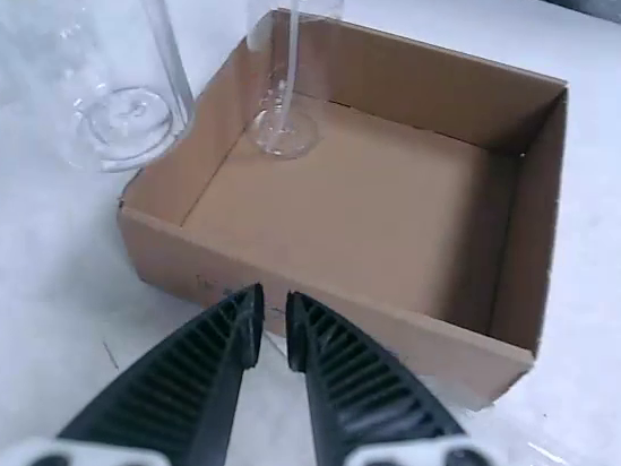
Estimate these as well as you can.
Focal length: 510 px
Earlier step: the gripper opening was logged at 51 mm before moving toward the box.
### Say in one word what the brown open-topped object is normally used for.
Storage

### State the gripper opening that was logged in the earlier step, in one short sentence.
The gripper opening was logged at 51 mm.

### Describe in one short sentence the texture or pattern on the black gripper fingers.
The black gripper fingers have a row of ridges along them.

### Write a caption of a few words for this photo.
Gripper facing an open cardboard box

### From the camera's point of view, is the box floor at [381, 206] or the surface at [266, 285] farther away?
the box floor at [381, 206]

